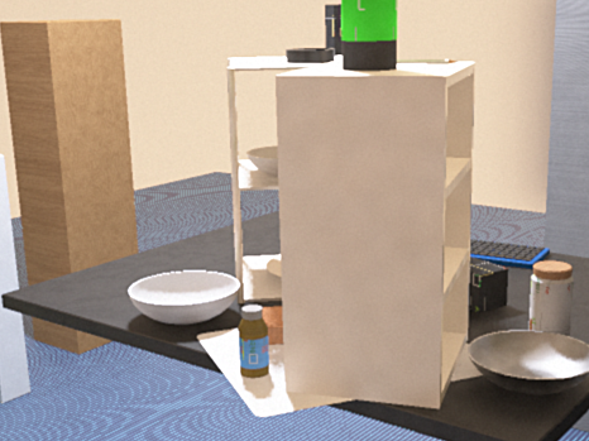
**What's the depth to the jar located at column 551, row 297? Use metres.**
Depth: 1.34 m.

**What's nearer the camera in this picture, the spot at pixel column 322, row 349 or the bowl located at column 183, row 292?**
The spot at pixel column 322, row 349 is closer to the camera.

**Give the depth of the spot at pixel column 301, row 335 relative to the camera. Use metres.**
It's roughly 1.25 m from the lens.

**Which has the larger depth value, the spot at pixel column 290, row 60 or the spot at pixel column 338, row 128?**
The spot at pixel column 290, row 60 lies farther out.

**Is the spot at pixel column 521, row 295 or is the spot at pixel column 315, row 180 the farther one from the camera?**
The spot at pixel column 521, row 295 is further.

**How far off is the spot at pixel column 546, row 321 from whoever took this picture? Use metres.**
I'd estimate 1.35 m.

